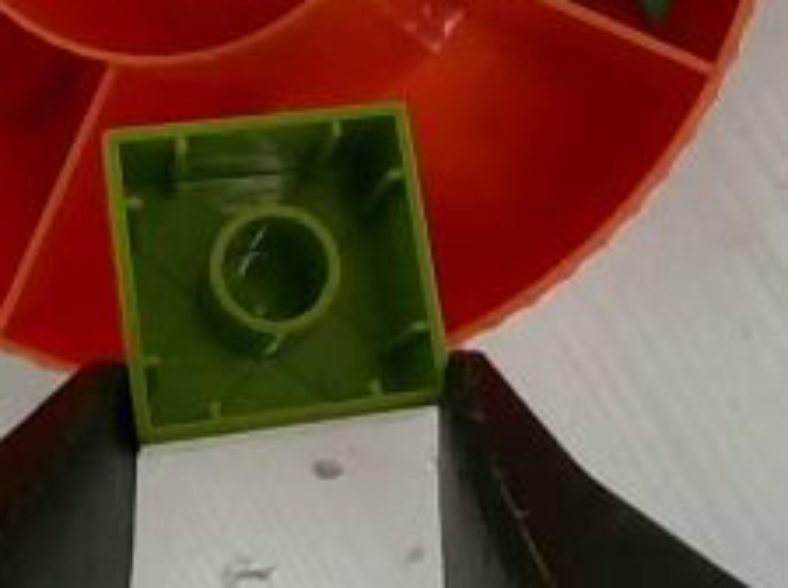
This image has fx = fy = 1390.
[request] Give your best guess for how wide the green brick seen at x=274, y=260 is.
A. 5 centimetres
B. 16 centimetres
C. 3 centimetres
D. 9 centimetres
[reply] C
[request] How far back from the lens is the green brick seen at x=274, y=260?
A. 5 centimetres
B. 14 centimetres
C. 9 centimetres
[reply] B
